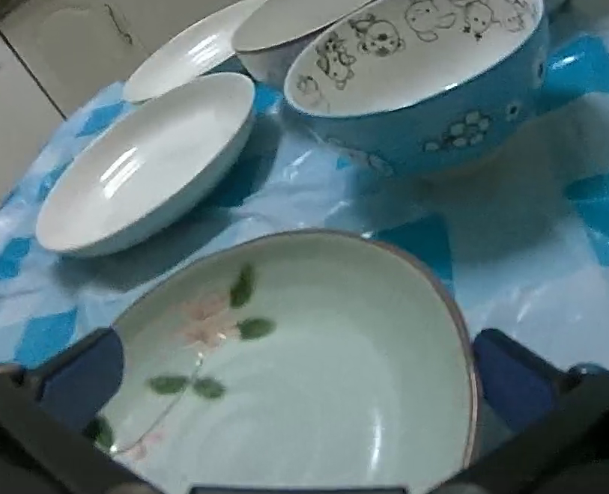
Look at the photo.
For my depth test, please say which of the point at x=454, y=187 and the point at x=373, y=49 is the farther object.
the point at x=373, y=49
Camera distance of the point at x=8, y=197?
50.3 cm
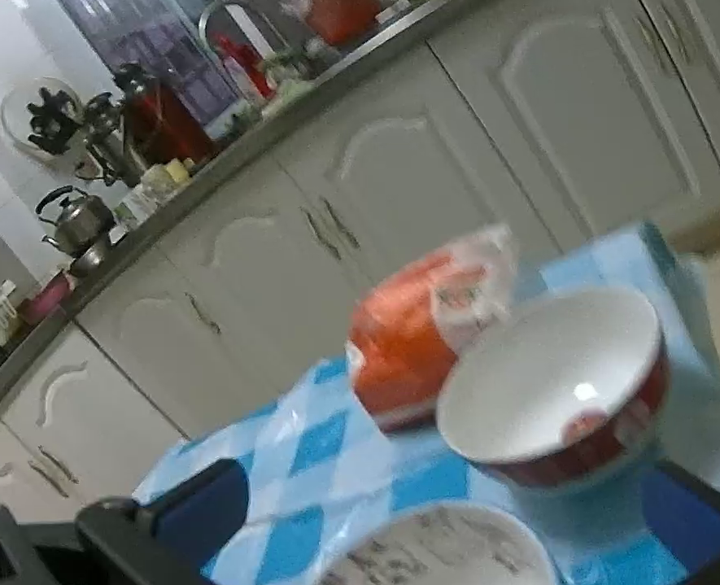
For my depth test, please say which of the point at x=665, y=186 and the point at x=64, y=8 is the farther object.
the point at x=64, y=8
Camera distance of the point at x=154, y=347?
149.0 cm
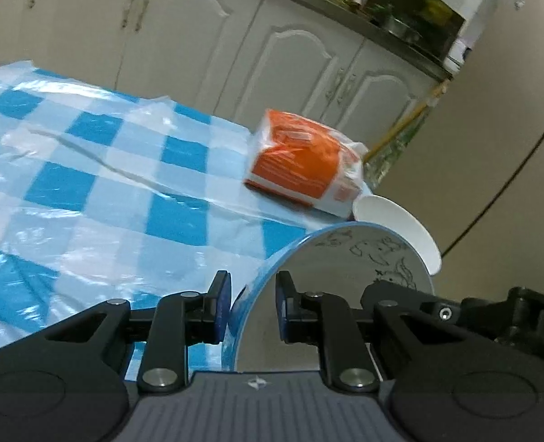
For my depth test, please say which of the point at x=160, y=216 and the point at x=299, y=206 is the farther object.
the point at x=299, y=206
Camera distance of the point at x=202, y=270?
24.3 cm
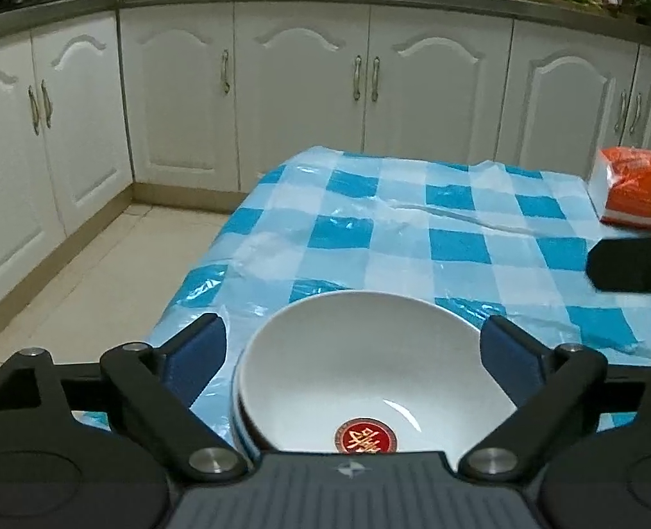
For my depth test, please say which of the point at x=64, y=145 and the point at x=275, y=267 is the farther object.
the point at x=64, y=145
Camera distance of the point at x=312, y=92?
123.3 cm
